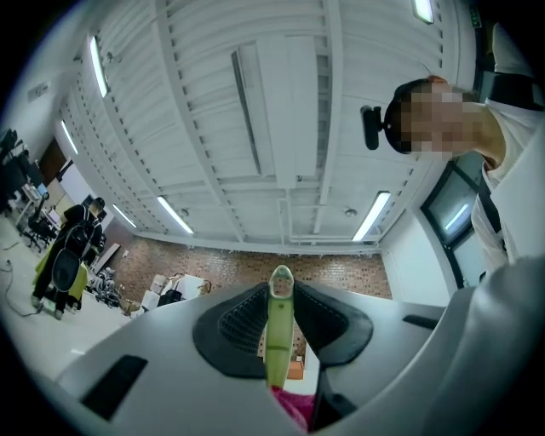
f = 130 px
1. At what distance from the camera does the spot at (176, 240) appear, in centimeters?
In this image, the depth of the spot at (176, 240) is roughly 343.6 cm.
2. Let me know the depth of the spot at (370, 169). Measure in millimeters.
The spot at (370, 169) appears at a camera distance of 1628 mm.
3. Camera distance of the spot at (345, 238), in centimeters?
Measured from the camera, the spot at (345, 238) is 254.0 cm away.
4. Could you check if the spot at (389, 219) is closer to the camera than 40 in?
No
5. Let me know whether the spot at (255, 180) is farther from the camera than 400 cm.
No
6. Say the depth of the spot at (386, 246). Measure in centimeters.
The distance from the camera to the spot at (386, 246) is 239.7 cm.
